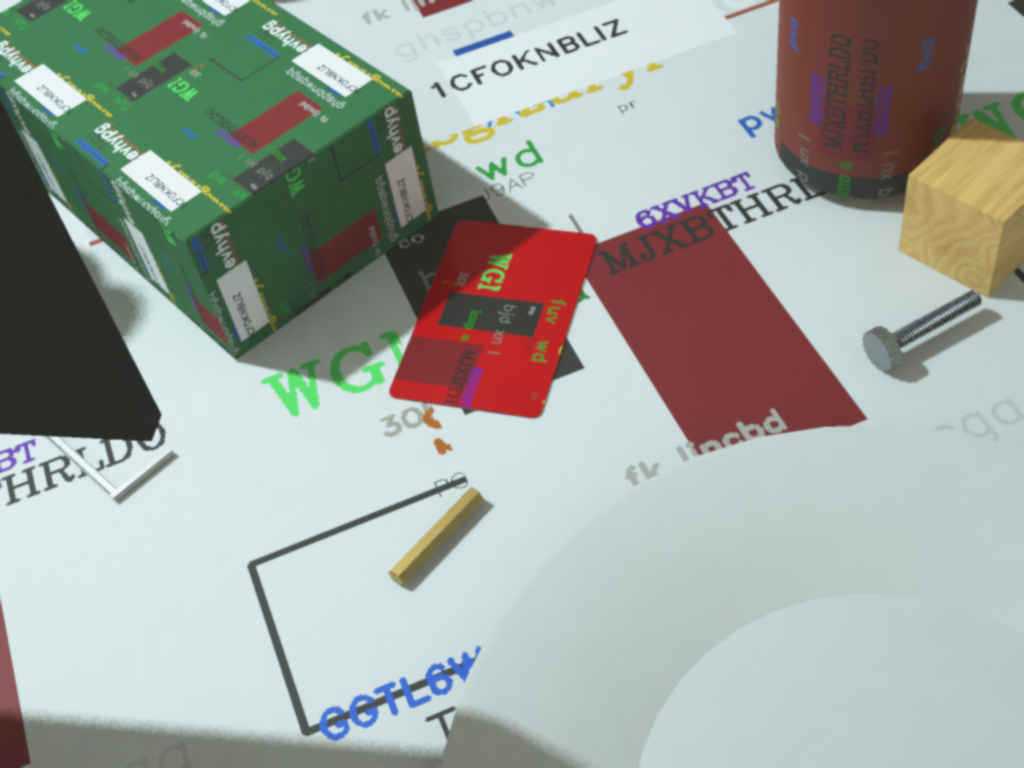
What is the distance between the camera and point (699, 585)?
403 millimetres

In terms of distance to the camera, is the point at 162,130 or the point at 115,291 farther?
the point at 115,291

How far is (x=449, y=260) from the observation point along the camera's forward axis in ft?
1.67

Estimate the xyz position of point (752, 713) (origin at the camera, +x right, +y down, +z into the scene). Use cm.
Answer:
(6.6, 9.0, 38.2)

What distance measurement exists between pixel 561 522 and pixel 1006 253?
0.17 meters

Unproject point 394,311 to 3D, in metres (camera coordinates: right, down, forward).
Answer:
(-0.042, -0.026, 0.498)

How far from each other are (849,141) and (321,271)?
7.49 inches

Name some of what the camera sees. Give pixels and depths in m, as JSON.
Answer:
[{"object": "block", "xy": [968, 208], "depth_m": 0.449}, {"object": "hex key", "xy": [101, 478], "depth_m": 0.462}]

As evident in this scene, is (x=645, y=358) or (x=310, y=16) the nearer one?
(x=645, y=358)

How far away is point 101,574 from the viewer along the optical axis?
0.44 m

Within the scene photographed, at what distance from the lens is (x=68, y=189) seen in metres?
0.53

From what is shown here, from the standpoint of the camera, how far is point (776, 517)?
1.348ft

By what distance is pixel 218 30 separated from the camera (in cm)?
51.4

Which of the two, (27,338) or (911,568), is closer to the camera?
(27,338)

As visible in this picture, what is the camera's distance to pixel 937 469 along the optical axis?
0.41 meters

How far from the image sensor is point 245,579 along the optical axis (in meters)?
0.43

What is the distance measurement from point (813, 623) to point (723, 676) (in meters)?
0.03

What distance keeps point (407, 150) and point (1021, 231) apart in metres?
0.21
